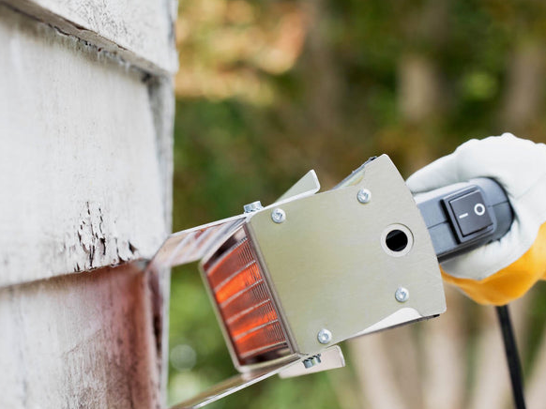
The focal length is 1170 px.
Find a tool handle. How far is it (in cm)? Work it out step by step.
Location: (464, 216)
Edge pixels: (426, 225), (509, 203)
Apparent size = √((509 − 426)² + (225 − 203)²) = 86 px
True size ≈ 5.2 cm
Distance = focal length × true size ÷ apparent size = 1170 × 5.2 ÷ 86 = 70.7 cm
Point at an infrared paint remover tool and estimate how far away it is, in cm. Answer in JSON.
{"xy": [331, 265], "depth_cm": 62.0}
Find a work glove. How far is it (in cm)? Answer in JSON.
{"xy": [535, 209], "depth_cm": 72.1}
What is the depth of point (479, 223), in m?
0.70
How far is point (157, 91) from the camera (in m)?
0.71
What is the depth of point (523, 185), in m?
0.72
